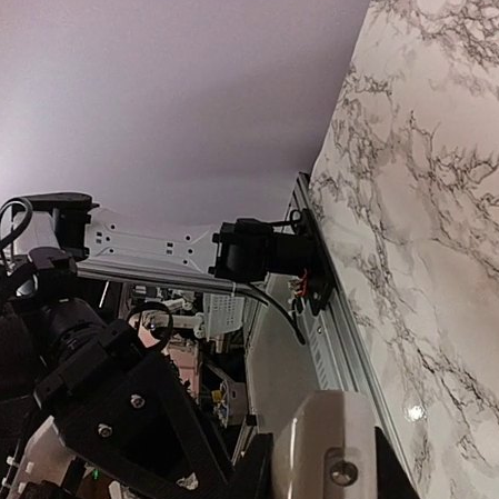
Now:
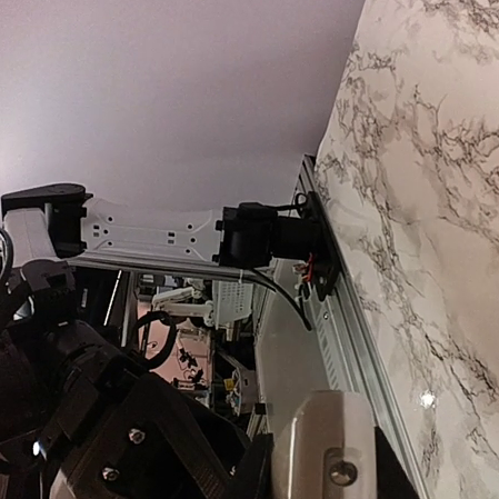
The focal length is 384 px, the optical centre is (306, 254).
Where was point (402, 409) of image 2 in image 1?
[395, 419]
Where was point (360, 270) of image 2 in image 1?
[354, 287]
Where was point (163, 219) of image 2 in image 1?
[163, 230]
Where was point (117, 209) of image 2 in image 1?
[119, 218]
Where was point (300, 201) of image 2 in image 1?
[295, 218]
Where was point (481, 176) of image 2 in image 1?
[472, 201]
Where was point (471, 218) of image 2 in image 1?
[462, 240]
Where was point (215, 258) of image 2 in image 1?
[211, 270]
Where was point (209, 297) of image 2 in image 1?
[199, 309]
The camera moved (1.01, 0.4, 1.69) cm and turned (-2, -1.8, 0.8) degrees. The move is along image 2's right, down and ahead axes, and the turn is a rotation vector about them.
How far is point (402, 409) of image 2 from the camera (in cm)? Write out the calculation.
Match in image 1: (395, 419)
Lens distortion: too large to triangulate
Depth by eye ≈ 30.3 cm
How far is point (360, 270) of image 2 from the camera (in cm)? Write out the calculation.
Match in image 1: (354, 287)
Lens distortion: small
With the camera's turn undone = (354, 287) rotated by (2, 1.8, -0.8) degrees = (367, 273)
Shift in x = 367 - 360 = 7 px, too small to triangulate
Depth by eye ≈ 42.2 cm
